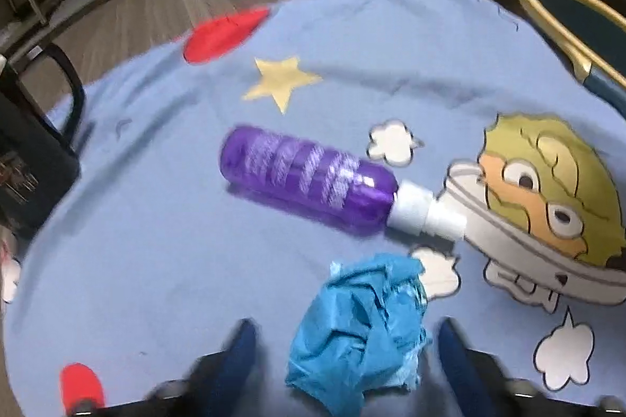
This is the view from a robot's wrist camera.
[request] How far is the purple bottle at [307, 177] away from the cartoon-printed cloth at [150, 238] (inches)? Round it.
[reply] 4
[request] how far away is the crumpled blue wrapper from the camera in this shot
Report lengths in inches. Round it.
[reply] 4
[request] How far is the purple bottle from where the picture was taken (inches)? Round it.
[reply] 6
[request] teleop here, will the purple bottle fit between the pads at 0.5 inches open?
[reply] no
